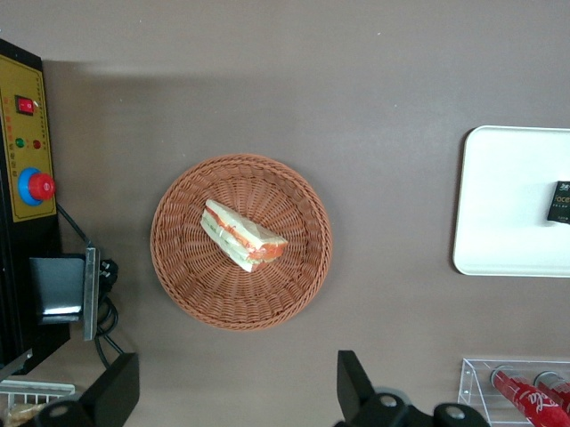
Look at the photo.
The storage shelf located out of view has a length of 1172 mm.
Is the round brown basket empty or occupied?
Occupied
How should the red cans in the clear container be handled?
They should be gripped gently and moved smoothly to avoid denting or shaking them.
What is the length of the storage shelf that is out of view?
The storage shelf has a length of 1172 mm.
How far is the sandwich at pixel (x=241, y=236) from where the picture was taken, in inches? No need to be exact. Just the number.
20
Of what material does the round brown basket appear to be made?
It appears to be made of woven wicker.
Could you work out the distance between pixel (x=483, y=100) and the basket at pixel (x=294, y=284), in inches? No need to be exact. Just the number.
18
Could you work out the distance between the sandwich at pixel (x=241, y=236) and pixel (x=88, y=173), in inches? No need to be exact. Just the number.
12
